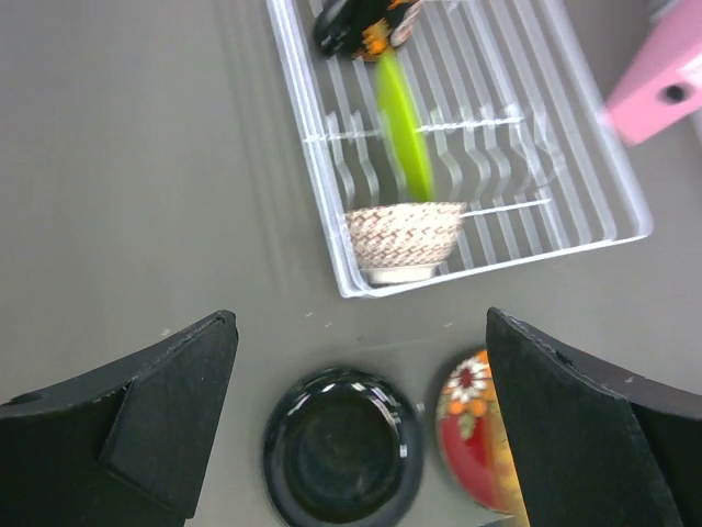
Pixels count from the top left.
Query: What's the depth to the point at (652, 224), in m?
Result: Depth: 0.576 m.
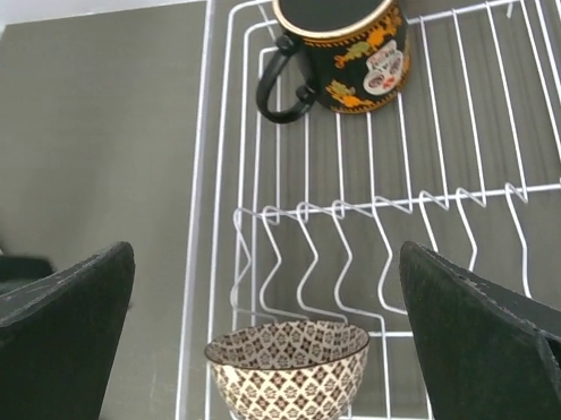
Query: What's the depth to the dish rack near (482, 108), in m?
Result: Depth: 0.404 m.
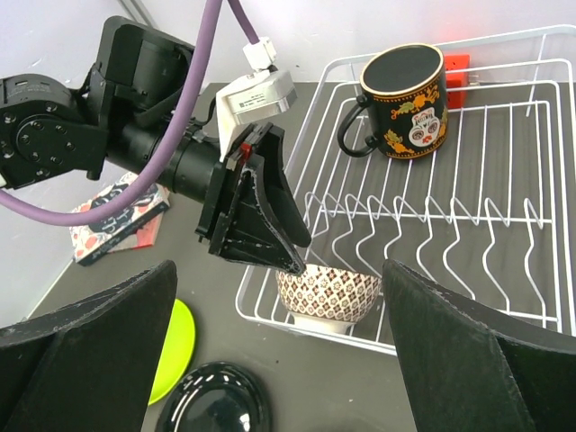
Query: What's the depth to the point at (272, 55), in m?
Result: Depth: 0.244 m.
